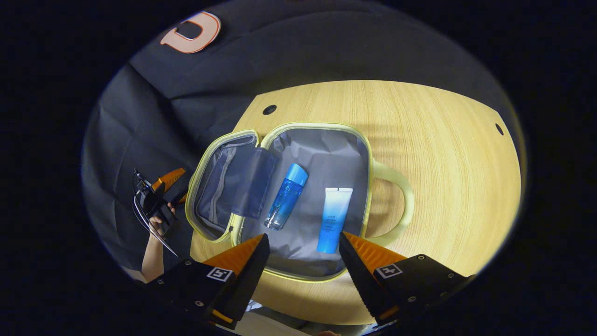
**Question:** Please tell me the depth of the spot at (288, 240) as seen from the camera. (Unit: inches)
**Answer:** ~10.2 inches

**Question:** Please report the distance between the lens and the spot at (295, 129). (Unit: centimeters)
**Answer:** ~30.1 centimeters

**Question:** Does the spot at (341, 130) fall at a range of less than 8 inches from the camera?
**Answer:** Nope

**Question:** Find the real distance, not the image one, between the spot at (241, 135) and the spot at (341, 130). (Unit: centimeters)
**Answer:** ~25.2 centimeters

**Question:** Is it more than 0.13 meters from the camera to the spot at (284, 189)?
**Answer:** Yep

